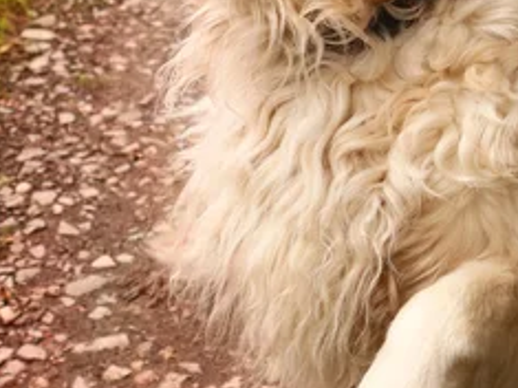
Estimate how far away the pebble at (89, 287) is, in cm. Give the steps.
Opposite edges: (66, 295), (108, 276)
True span ≈ 3.9 cm
Span in the image = √((108 − 66)² + (295 − 276)²) = 46 px
Focal length ≈ 1310 px
Distance = focal length × true span / span in the image = 1310 × 3.9 / 46 = 111.1 cm
